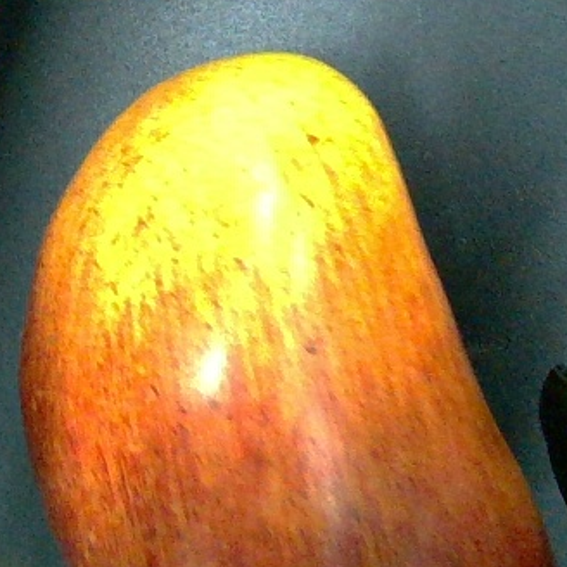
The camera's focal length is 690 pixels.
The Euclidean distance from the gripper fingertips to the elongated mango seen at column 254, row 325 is 0.032 meters.
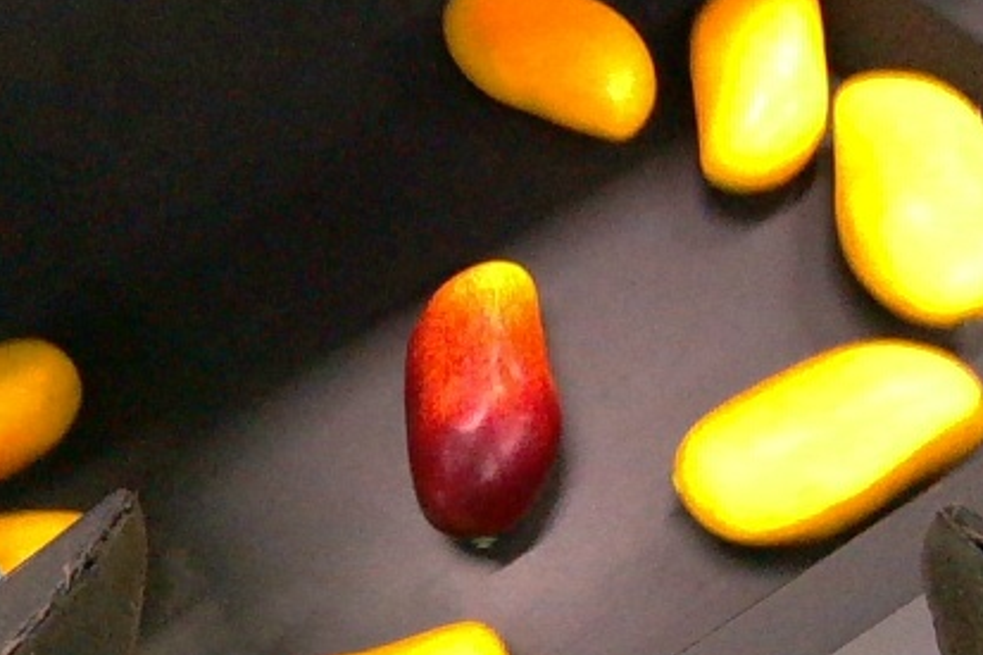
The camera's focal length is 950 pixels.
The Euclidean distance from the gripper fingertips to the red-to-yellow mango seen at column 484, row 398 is 0.261 meters.
